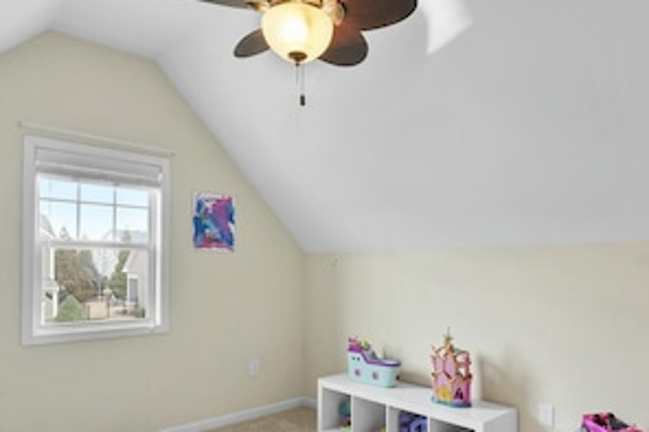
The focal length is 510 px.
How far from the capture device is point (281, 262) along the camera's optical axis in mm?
4320

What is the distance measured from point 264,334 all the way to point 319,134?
5.81 ft

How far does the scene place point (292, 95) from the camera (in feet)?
10.2

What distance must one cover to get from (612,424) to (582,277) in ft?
2.51

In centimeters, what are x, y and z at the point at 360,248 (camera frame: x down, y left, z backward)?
(28, -31, -390)

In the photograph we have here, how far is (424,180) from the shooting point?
9.74 ft

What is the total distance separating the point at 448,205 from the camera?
2.99 meters

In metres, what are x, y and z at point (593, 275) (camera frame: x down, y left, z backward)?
(0.33, -1.44, -2.56)

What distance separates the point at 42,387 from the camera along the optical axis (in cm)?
312

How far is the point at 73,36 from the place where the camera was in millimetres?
3445

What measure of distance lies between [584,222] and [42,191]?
10.2 feet

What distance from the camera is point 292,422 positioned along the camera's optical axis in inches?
152

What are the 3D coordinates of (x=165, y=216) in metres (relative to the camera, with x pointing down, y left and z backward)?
(0.04, 1.06, -3.67)

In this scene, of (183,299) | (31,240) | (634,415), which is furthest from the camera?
(183,299)

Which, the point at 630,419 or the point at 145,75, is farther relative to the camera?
the point at 145,75

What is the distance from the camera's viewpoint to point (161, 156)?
3.69 meters

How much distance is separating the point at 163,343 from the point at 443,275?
6.53 ft

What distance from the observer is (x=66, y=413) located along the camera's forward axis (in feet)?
10.4

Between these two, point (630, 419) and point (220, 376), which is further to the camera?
point (220, 376)

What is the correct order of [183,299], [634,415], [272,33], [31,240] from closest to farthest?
1. [272,33]
2. [634,415]
3. [31,240]
4. [183,299]

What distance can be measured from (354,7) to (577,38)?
91cm

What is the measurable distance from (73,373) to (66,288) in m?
0.53

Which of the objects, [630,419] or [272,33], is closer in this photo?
[272,33]
